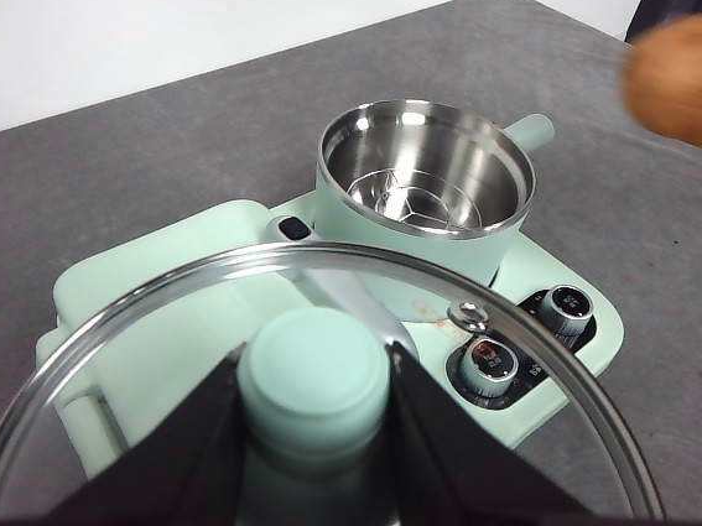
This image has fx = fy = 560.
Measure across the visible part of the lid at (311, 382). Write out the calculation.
Actual size ≈ 14.7 cm
Opposite edges: (27, 382), (597, 382)
Size in pixels = 597 - 27 = 570 px
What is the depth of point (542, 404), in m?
0.366
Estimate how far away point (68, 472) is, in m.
0.358
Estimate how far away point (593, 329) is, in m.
0.410
